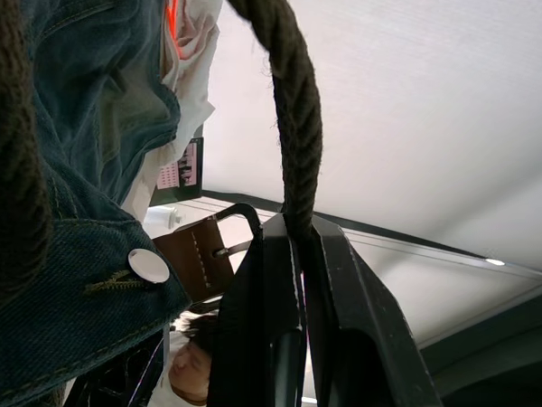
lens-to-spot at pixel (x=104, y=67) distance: 279 millimetres
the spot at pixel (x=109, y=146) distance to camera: 355 millimetres
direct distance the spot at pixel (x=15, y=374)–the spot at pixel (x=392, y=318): 85 millimetres
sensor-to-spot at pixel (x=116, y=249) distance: 121 millimetres
